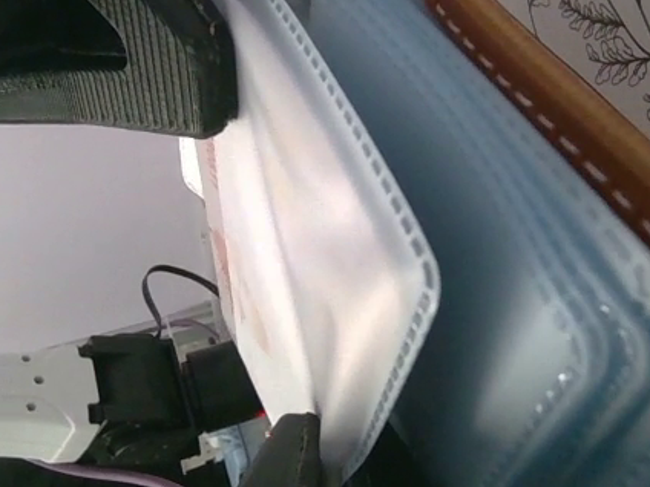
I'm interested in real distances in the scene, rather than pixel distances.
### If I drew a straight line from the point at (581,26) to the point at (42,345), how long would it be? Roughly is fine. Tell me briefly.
Close to 82 cm.

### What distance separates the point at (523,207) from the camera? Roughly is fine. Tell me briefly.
5 cm.

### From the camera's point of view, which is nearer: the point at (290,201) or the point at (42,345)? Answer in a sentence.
It looks like the point at (290,201) is nearer.

